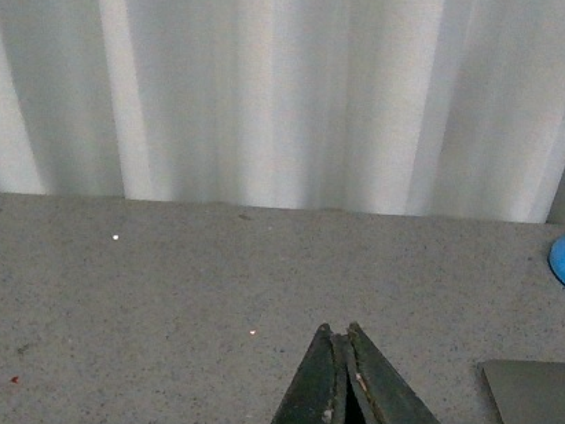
which nearer the spot at pixel [525, 170] or the spot at pixel [143, 7]: spot at pixel [143, 7]
the spot at pixel [73, 412] depth (mm): 379
nearer item, the spot at pixel [342, 198] vs the spot at pixel [333, 408]: spot at pixel [333, 408]
the spot at pixel [219, 269] z distance from camera (mm): 537
depth to the spot at pixel [513, 205] (mm): 646
real distance the spot at pixel [342, 198] to the spot at pixel [333, 408] (mm): 590
